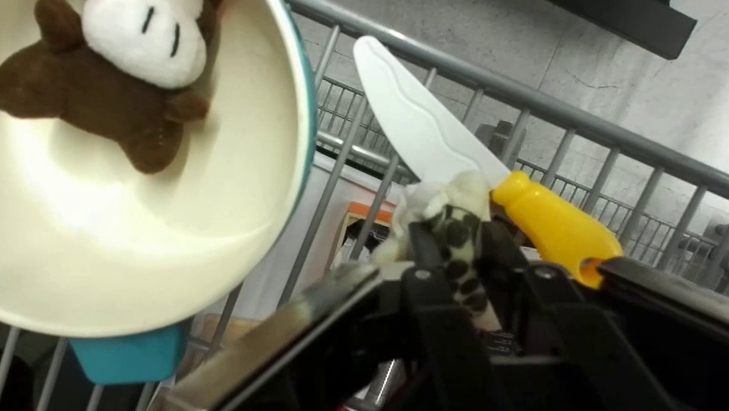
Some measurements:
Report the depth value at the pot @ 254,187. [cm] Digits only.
17.9
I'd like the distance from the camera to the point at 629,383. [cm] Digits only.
7.8
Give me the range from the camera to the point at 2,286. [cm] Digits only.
14.6
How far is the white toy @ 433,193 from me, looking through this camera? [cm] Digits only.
17.3
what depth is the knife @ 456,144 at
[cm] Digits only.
18.5
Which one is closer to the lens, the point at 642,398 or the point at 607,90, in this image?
point at 642,398
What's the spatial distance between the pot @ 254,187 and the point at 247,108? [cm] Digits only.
2.9
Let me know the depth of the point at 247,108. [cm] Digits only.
17.3
